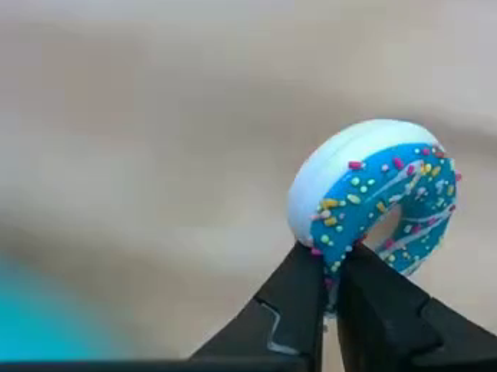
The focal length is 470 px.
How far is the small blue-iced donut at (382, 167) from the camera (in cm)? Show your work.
True span ≈ 3.7 cm
Edge pixels: (313, 253), (440, 147)
Span in pixels = √((440 - 313)² + (253 - 147)²) = 165 px
Depth = focal length × true span / span in pixels = 470 × 3.7 / 165 = 10.5 cm
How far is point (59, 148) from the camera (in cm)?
18.5
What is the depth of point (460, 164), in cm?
18.6
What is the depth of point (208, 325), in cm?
19.8
